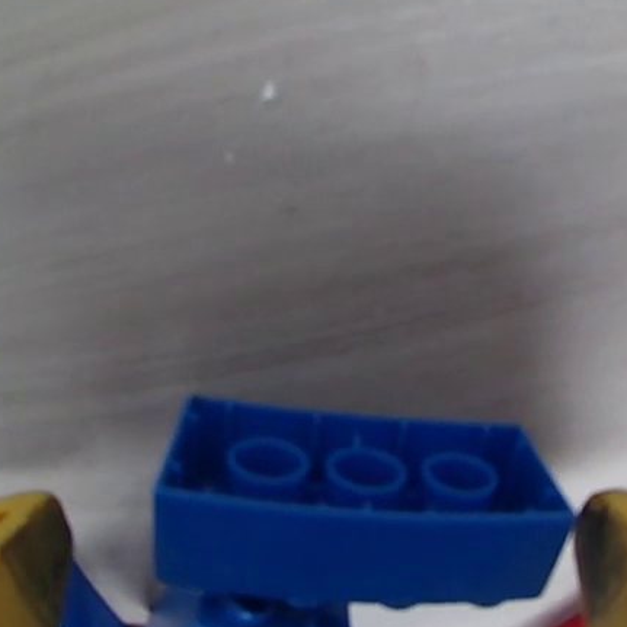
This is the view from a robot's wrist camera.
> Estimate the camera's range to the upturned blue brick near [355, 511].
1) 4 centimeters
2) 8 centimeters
2
